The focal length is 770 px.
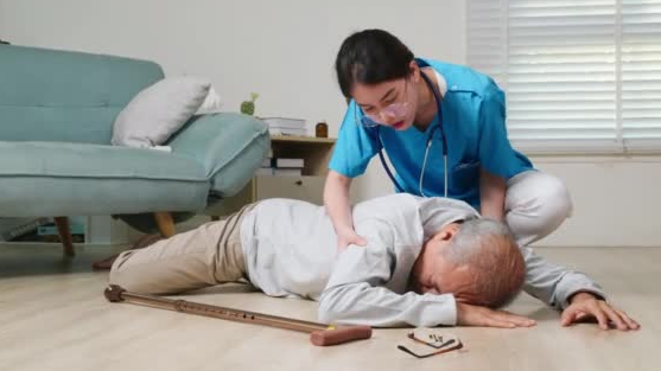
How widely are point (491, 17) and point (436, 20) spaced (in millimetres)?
258

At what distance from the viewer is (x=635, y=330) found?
56.9 inches

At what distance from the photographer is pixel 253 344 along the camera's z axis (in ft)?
4.35

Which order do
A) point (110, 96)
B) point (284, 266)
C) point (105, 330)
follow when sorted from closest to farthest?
point (105, 330) → point (284, 266) → point (110, 96)

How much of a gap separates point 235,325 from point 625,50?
2679mm

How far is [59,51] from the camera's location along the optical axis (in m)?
3.07

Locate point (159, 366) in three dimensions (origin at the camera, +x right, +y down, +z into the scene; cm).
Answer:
(-26, 27, 116)

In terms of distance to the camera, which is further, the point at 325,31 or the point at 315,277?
the point at 325,31

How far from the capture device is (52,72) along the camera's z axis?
9.79ft

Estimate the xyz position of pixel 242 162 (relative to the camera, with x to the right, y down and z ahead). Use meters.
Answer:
(-0.29, -0.07, 2.53)

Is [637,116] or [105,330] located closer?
[105,330]

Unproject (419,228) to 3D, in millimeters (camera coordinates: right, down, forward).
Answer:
(172, 83, 1484)

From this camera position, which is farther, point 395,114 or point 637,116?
point 637,116

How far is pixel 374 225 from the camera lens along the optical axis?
149cm

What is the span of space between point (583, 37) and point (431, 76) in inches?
80.0

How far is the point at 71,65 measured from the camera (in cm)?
303

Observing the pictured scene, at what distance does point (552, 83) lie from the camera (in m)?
3.55

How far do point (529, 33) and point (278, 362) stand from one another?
109 inches

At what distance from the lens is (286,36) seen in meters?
3.74

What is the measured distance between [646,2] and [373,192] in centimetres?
151

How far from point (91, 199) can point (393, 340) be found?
127 centimetres

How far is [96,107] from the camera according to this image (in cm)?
303

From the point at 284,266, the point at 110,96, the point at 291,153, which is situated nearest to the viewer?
the point at 284,266
